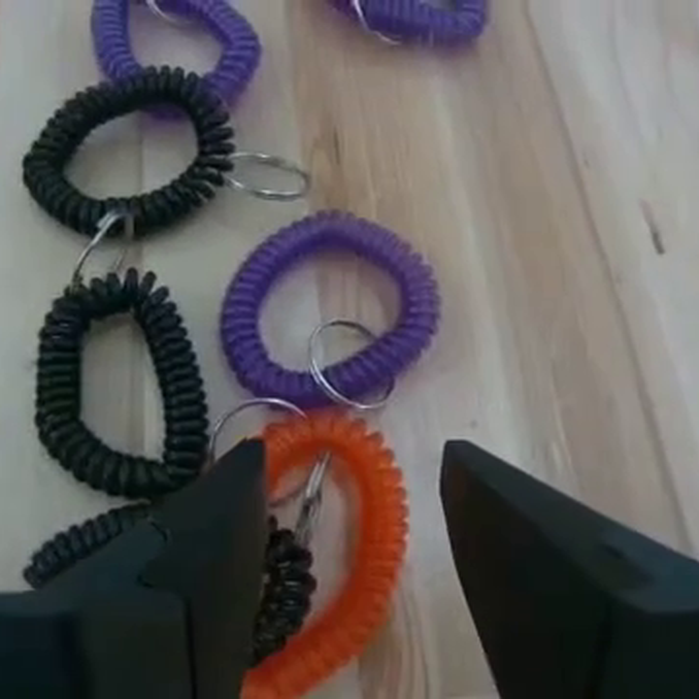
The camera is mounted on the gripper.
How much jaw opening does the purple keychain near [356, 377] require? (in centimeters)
4.7
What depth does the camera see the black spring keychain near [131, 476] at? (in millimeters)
139
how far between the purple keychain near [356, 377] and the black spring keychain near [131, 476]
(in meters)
0.055
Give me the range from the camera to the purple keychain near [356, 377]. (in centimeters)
14.8
